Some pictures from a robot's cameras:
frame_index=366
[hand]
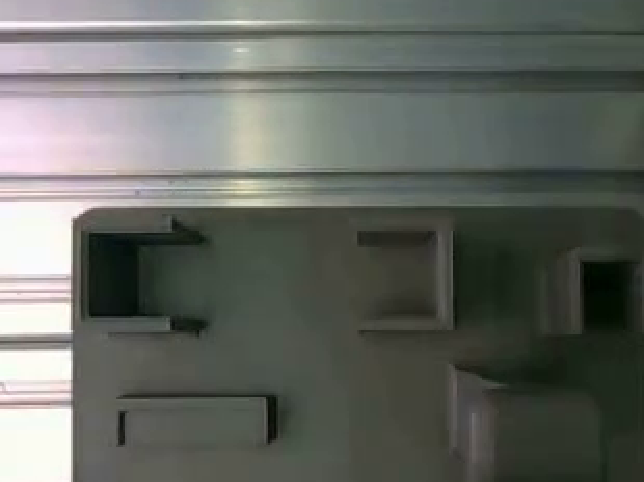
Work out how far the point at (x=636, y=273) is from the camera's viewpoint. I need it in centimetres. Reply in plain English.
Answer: The distance between the lens and the point at (x=636, y=273) is 27.1 cm.
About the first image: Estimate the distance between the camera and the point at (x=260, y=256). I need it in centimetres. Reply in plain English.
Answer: The photo places the point at (x=260, y=256) at a depth of 31.5 cm.
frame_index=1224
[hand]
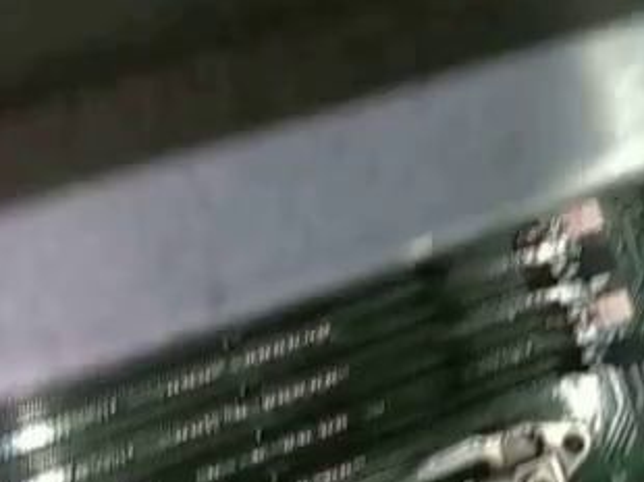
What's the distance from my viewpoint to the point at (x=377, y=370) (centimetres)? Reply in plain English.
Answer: In camera coordinates, the point at (x=377, y=370) has a depth of 18.3 cm.
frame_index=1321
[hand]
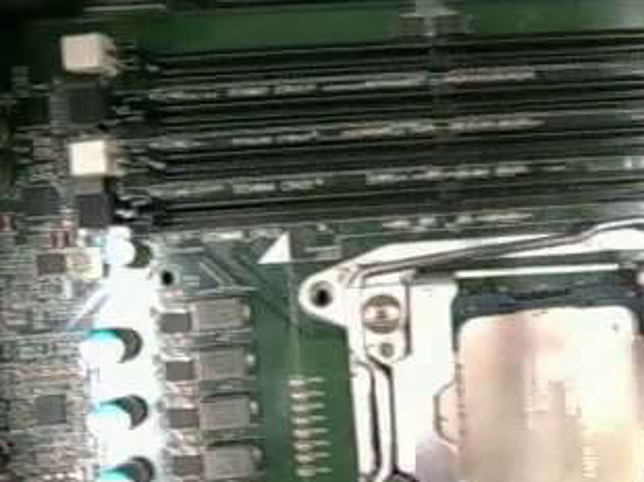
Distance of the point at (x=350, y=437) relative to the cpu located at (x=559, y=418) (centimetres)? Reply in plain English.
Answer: The estimated distance from the point at (x=350, y=437) to the cpu located at (x=559, y=418) is 4.6 cm.
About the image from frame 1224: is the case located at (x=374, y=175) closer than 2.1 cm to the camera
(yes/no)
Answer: No
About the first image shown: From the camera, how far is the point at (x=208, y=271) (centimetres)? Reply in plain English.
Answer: In camera coordinates, the point at (x=208, y=271) has a depth of 31.6 cm.
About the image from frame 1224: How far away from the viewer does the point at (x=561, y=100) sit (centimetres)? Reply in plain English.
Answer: The range from the camera to the point at (x=561, y=100) is 3.5 cm.
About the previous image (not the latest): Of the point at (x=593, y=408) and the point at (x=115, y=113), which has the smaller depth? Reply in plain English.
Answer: From the camera's viewpoint, the closer of the point at (x=593, y=408) and the point at (x=115, y=113) is the point at (x=115, y=113).
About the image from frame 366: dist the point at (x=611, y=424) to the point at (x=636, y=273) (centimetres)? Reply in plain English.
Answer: distance from the point at (x=611, y=424) to the point at (x=636, y=273) is roughly 6.5 cm
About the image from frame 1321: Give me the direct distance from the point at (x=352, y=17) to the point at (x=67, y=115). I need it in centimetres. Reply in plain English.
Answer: A straight line from the point at (x=352, y=17) to the point at (x=67, y=115) would be 6.4 cm long.
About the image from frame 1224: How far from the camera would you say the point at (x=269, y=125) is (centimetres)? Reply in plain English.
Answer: The camera is separated from the point at (x=269, y=125) by 3.3 cm.
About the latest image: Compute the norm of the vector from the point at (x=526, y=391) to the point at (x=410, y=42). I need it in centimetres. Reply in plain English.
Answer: Measured in 3D, the distance from the point at (x=526, y=391) to the point at (x=410, y=42) is 7.9 cm.
